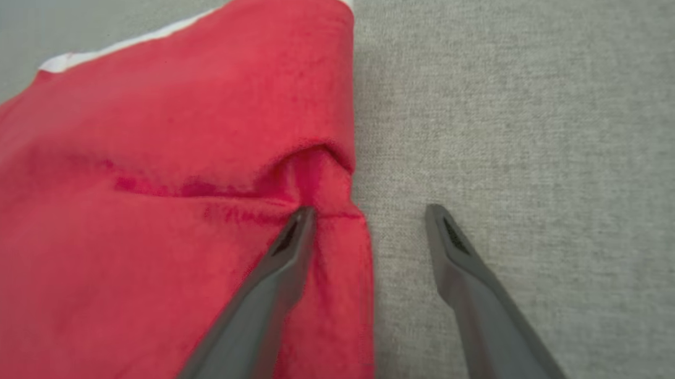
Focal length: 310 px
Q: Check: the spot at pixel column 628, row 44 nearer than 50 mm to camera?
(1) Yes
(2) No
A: (2) No
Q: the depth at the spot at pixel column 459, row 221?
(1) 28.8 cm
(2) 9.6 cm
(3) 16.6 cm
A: (2) 9.6 cm
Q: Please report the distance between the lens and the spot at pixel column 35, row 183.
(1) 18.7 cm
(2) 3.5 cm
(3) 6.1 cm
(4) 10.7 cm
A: (4) 10.7 cm
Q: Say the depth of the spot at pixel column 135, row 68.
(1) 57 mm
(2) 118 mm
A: (2) 118 mm
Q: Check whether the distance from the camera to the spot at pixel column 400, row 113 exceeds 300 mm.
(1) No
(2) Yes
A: (1) No
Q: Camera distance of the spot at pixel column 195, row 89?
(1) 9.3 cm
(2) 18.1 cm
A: (1) 9.3 cm
